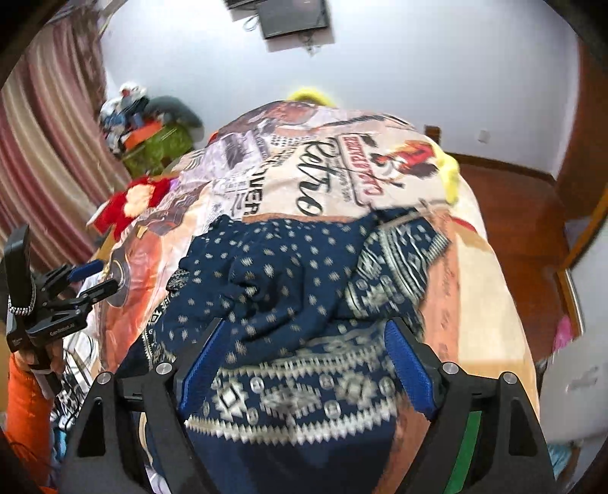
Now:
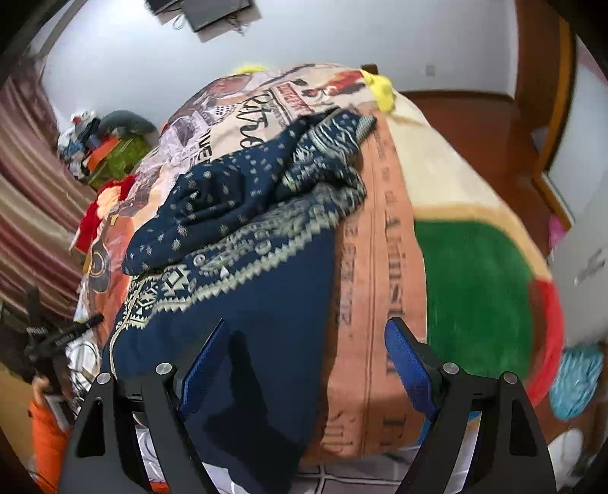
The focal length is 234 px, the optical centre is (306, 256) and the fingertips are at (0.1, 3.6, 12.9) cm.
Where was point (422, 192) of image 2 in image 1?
[470, 346]
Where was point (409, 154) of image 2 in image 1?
[469, 294]
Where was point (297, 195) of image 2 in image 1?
[359, 320]
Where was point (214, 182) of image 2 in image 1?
[275, 283]
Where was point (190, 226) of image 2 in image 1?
[248, 343]
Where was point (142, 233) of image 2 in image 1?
[180, 301]
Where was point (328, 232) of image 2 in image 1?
[394, 420]
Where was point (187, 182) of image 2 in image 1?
[245, 271]
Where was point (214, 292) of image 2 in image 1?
[281, 441]
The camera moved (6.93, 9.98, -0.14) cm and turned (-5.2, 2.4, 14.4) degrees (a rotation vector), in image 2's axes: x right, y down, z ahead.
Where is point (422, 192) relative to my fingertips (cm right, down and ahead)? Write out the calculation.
Same point in image 1: (470, 346)
Lens distortion: too large to triangulate
Depth ≈ 21.4 cm
Right of the camera ≈ 12.0 cm
Down from the camera ≈ -6.6 cm
Offset = (right, down, depth) - fingertips = (12.0, -6.6, 21.4) - (0.1, 3.6, 12.9) = (11.9, -10.2, 8.5) cm
If I closed now, would that point be between the fingertips? no
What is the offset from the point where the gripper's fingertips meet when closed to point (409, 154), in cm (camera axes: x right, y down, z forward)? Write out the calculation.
Same point in image 1: (469, 294)
Lens distortion: too large to triangulate
Depth ≈ 24.8 cm
Right of the camera ≈ 12.8 cm
Down from the camera ≈ -12.5 cm
Offset = (right, down, depth) - fingertips = (12.8, -12.5, 24.8) - (0.1, 3.6, 12.9) = (12.7, -16.1, 11.9) cm
If I closed now, would that point be between the fingertips? no
